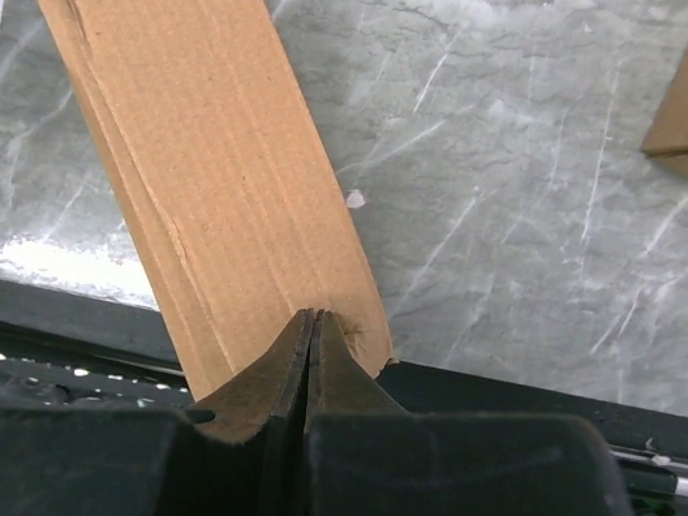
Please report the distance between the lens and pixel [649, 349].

270 mm.

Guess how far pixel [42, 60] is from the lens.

224 mm.

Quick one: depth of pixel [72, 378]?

240 mm.

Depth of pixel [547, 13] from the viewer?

244 mm.

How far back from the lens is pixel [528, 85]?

247 mm.

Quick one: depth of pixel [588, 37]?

247 mm.

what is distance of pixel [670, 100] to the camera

249 mm.

